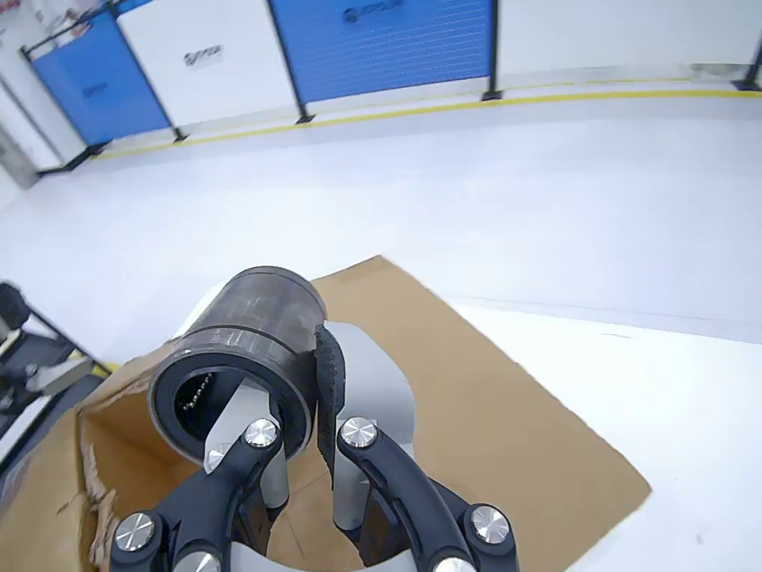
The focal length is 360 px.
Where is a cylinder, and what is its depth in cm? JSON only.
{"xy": [255, 332], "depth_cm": 11.0}
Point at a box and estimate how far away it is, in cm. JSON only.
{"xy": [103, 469], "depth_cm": 31.2}
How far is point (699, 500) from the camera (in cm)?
30.9
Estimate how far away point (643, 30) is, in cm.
180.1
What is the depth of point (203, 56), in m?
2.77
